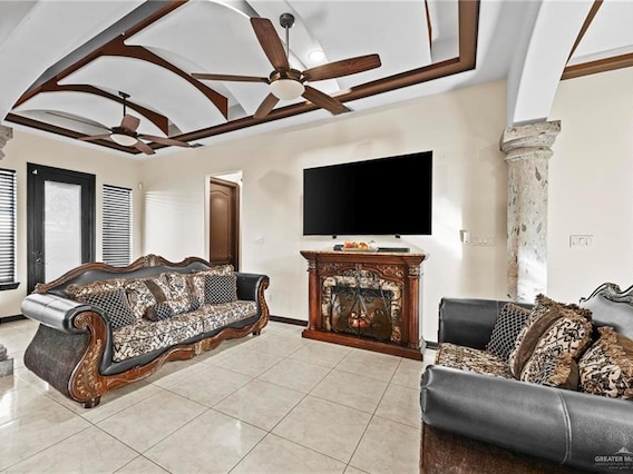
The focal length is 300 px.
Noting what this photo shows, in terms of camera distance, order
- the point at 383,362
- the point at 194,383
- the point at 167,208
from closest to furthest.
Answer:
the point at 194,383
the point at 383,362
the point at 167,208

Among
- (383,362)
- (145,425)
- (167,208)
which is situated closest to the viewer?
(145,425)

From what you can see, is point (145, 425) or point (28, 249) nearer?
point (145, 425)

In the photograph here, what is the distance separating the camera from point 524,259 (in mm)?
3020

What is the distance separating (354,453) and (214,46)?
3.43 metres

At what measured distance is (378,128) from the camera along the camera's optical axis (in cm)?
389

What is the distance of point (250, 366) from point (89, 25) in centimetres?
296

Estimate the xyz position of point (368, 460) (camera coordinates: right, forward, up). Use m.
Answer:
(0.29, 1.74, -1.28)

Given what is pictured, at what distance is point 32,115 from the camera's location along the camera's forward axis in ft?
13.8

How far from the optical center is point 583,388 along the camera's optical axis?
1.20 metres

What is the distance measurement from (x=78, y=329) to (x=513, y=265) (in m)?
3.80

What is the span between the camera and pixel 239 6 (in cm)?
233

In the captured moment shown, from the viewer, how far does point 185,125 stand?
4.57m

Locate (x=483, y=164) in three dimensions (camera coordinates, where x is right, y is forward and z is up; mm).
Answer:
(1802, 3359, 795)

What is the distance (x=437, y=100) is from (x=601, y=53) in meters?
1.39

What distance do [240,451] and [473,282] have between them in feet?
9.31

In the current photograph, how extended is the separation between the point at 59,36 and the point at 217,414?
109 inches

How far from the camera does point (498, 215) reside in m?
3.31

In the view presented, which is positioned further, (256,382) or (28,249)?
(28,249)

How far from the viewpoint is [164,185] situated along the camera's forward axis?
5.88 meters

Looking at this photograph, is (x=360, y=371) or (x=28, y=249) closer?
(x=360, y=371)

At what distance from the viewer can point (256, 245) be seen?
4839mm

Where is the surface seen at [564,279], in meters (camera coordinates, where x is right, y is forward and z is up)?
(2.48, 3.15, -0.43)
